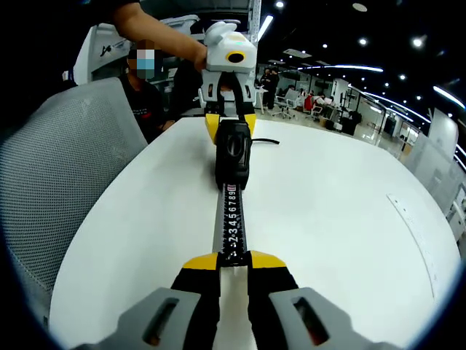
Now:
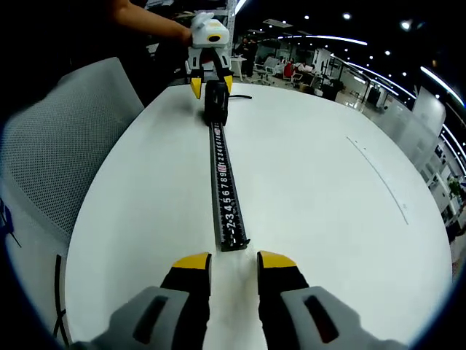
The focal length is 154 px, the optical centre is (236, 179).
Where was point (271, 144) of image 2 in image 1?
[306, 225]
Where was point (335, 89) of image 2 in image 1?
[354, 122]
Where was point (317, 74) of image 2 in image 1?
[337, 107]
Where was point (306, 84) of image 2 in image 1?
[326, 117]
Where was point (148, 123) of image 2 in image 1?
[146, 170]
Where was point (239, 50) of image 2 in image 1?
[261, 81]
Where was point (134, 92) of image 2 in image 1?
[137, 123]
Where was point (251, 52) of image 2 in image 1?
[272, 83]
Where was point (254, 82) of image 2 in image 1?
[275, 115]
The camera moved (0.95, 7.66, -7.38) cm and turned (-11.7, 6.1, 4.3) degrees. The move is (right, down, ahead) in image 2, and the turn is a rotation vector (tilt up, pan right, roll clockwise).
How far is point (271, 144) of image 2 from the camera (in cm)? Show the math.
Same point in image 1: (306, 225)
Lens distortion: too large to triangulate
Depth by eye ≈ 26.3 cm
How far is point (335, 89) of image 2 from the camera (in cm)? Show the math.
Same point in image 1: (354, 122)
Lens distortion: too large to triangulate
Depth by eye ≈ 335.7 cm
